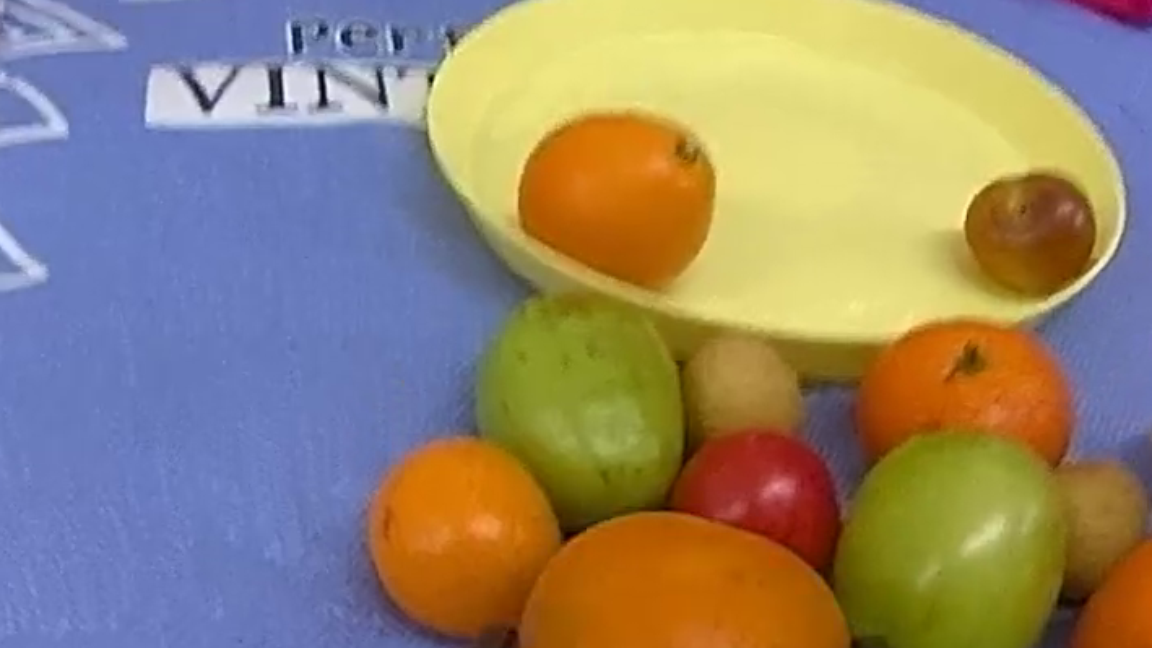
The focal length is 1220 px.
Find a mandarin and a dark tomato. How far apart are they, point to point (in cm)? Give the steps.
Mandarin: pixel (616, 198), depth ≈ 25.6 cm
Dark tomato: pixel (1029, 229), depth ≈ 27.9 cm
Gap in the image plane ≈ 9.6 cm
Depth gap = 27.9 − 25.6 = 2.3 cm
Distance = √(gap in the image plane² + depth gap²) = √(9.6² + 2.3²) = 9.9 cm
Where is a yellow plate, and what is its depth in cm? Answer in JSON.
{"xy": [835, 106], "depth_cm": 36.1}
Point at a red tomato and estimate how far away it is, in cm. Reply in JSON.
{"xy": [757, 494], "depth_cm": 20.0}
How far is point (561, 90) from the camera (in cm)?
34.0
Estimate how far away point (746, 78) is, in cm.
36.5
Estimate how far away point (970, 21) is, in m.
0.421
